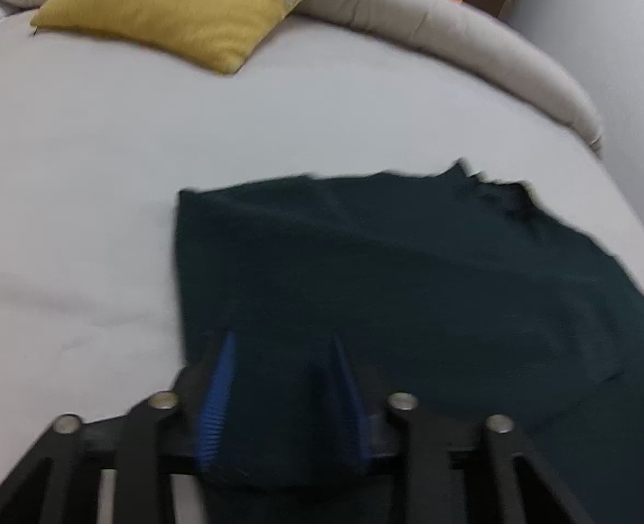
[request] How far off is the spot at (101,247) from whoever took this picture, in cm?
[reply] approx. 15.6 centimeters
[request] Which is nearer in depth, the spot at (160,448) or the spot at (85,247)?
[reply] the spot at (160,448)
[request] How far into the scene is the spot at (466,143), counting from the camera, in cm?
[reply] approx. 36.3 centimeters
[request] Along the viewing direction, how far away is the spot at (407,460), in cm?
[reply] approx. 6.3 centimeters
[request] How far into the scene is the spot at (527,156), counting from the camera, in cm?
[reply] approx. 41.4 centimeters
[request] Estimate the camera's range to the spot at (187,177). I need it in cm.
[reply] approx. 20.5 centimeters
